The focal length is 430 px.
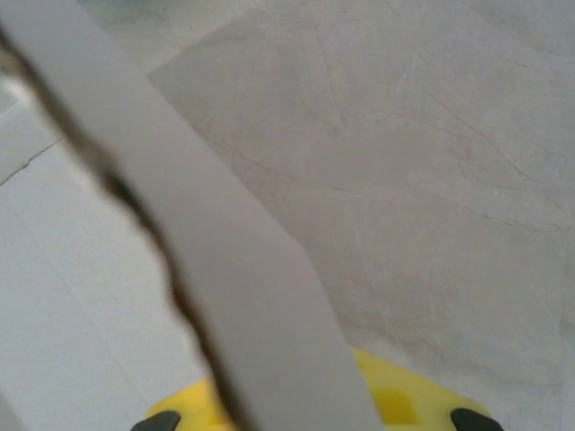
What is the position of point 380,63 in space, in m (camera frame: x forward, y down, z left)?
(0.205, -0.074, -0.045)

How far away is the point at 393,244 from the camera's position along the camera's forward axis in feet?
0.61

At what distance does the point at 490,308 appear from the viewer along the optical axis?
16.9 cm

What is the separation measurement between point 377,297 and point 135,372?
0.12m

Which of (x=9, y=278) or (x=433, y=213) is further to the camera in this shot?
(x=9, y=278)

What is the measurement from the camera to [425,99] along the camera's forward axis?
0.20 meters

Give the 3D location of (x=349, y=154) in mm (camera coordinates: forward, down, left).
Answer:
(200, -28, -29)

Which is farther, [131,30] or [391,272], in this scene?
[131,30]

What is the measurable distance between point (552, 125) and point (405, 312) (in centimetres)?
10.0

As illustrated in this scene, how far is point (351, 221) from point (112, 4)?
20.5cm

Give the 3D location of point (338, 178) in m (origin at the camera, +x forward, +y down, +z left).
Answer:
(0.200, -0.017, -0.024)

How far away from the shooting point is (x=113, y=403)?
0.683 ft

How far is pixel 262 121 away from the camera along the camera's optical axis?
0.22 metres

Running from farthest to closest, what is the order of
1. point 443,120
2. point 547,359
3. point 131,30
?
point 131,30 > point 443,120 > point 547,359

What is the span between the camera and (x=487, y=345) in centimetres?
16.7

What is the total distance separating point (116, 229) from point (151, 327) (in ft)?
0.18

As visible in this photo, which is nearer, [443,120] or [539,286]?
[539,286]

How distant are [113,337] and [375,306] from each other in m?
0.13

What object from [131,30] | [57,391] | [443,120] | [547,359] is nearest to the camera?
[547,359]

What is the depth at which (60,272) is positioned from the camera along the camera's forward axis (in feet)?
0.75

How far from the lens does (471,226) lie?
7.00 inches

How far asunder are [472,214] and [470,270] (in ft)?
0.08

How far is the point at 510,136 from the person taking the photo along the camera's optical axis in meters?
0.18
